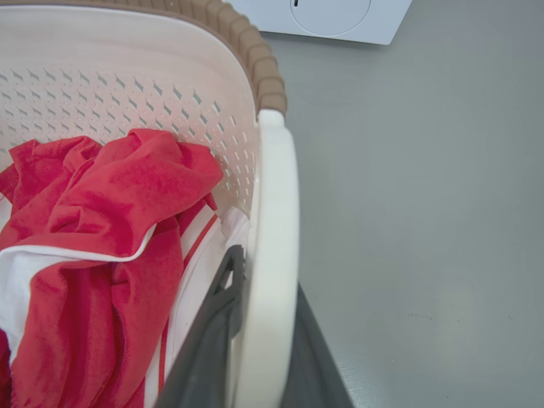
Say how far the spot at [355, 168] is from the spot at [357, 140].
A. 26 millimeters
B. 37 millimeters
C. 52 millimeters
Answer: A.
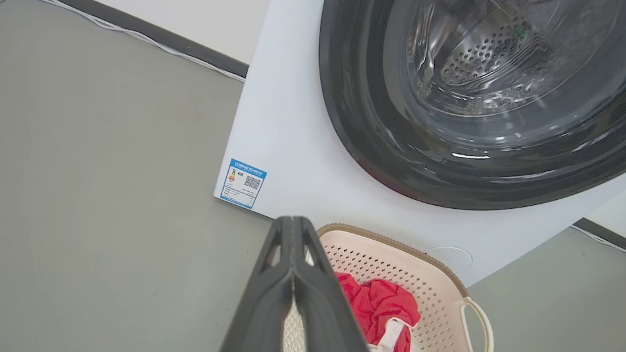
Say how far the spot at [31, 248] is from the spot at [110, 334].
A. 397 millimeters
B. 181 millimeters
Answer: B.
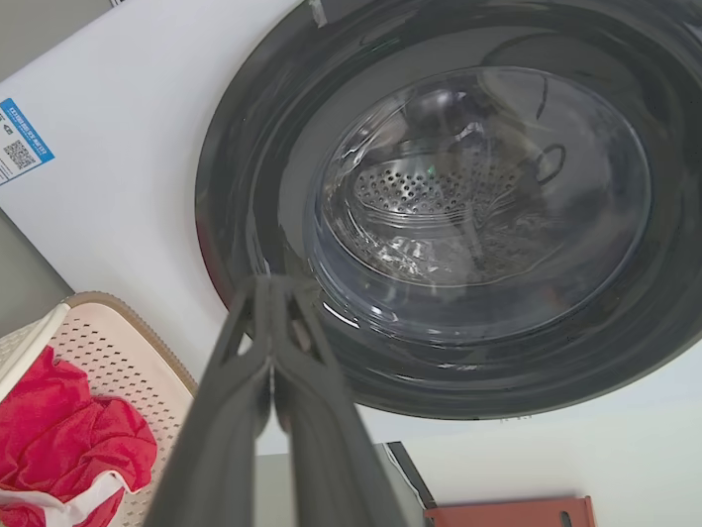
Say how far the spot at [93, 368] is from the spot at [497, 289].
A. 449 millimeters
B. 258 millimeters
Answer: A.
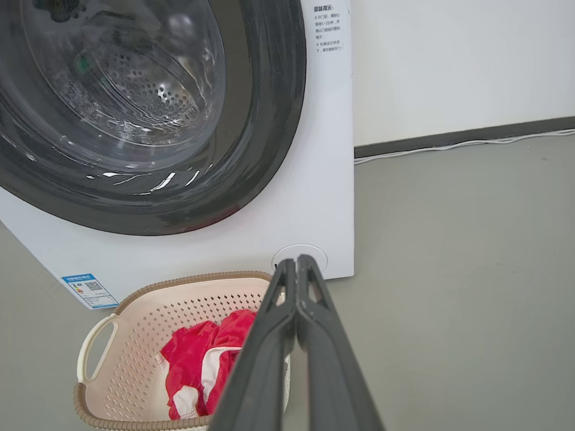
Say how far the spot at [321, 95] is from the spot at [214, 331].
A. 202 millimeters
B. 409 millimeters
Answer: B.
